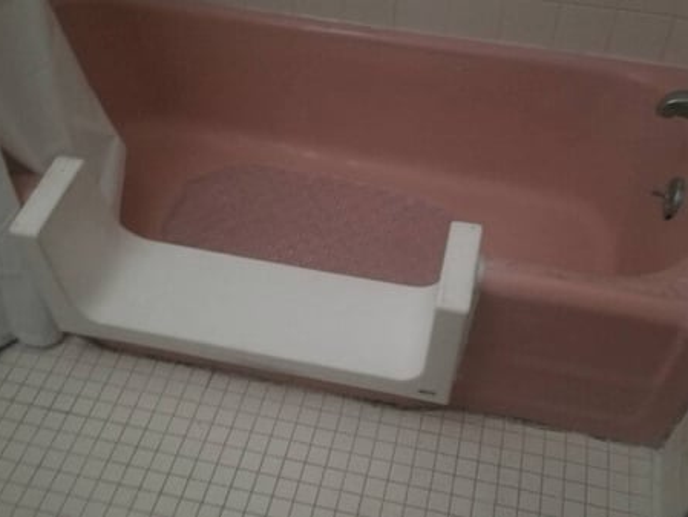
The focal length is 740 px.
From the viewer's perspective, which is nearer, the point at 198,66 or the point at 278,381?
the point at 278,381

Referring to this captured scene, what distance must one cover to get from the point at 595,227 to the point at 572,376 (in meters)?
0.48

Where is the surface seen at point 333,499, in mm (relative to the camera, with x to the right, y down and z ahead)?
(-18, 413, 1277)

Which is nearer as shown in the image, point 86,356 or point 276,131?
point 86,356

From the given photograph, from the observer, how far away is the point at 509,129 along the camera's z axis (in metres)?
1.62

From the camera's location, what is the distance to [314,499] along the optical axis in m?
1.28

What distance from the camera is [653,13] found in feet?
4.66

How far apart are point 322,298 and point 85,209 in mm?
410

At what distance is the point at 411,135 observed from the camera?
1688 millimetres

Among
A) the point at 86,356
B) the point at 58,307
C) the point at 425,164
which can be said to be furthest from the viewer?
the point at 425,164

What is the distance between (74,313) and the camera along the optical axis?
1.23m

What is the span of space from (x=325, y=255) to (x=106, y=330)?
51 centimetres

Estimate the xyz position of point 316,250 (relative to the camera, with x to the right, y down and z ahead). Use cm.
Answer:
(-6, -2, 159)

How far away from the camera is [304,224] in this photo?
1635 mm

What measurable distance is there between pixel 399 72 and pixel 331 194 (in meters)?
0.31

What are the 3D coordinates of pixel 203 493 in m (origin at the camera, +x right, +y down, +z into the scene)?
(-0.24, 0.40, 1.28)

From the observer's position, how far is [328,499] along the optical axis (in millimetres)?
1278

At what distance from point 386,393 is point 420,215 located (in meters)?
0.48

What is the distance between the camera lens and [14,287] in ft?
4.29

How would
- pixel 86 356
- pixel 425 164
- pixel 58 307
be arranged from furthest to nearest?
pixel 425 164 → pixel 86 356 → pixel 58 307

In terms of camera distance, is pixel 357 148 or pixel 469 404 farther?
pixel 357 148

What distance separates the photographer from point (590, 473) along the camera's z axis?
1.32 meters

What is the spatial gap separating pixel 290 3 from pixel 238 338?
784 mm
